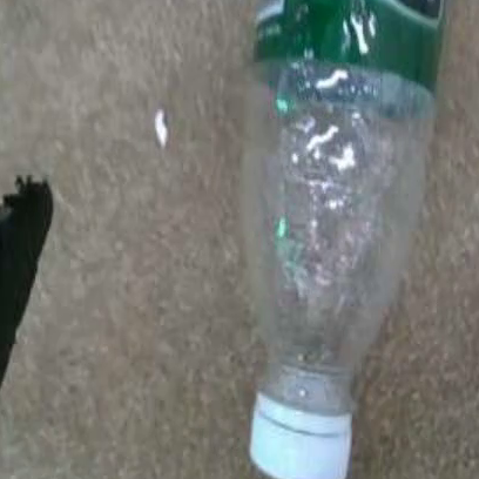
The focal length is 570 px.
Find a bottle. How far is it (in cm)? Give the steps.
Pixel: (341, 121)
Edges: (245, 121), (428, 142)
Span in the image = sqrt((428 - 245)**2 + (142 - 121)**2) = 184 px
Actual span ~ 6.0 cm
Distance from the camera = focal length * actual span / span in the image = 570 * 6.0 / 184 = 18.6 cm
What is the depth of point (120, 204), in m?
0.225
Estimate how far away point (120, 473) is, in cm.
21.3
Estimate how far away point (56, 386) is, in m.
0.218
